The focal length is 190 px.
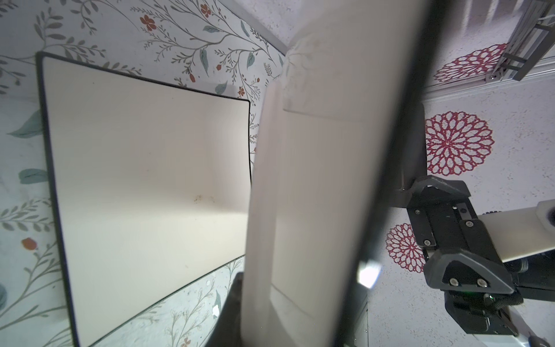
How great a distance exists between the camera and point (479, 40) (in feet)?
1.528

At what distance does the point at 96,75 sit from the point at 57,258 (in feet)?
0.507

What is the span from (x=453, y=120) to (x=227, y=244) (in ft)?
2.821

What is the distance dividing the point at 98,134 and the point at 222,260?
20.6cm

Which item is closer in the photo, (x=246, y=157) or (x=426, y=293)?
(x=246, y=157)

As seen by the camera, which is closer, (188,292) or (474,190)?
(188,292)

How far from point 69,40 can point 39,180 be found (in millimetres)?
117

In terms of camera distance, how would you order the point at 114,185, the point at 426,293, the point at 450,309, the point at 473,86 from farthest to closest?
1. the point at 426,293
2. the point at 473,86
3. the point at 450,309
4. the point at 114,185

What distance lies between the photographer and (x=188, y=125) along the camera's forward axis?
249mm

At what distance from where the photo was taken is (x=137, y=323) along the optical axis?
0.201 m

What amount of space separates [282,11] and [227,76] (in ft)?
0.646

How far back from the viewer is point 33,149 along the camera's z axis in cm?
15.2

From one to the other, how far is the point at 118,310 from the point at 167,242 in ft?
0.228

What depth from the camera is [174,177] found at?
234mm

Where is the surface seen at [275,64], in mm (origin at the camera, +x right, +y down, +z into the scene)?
(31, -204, 395)

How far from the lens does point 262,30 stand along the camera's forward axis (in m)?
0.380

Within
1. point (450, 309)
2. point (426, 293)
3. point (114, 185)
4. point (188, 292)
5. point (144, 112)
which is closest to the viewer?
point (114, 185)

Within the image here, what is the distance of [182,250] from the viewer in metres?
0.239

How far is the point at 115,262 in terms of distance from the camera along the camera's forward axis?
0.189 m

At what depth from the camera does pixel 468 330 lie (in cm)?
29.2

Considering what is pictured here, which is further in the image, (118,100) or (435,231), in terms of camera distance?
(435,231)

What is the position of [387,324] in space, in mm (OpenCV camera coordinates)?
(524, 586, 797)

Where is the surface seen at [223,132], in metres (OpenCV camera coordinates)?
(-0.055, -0.055, 0.290)
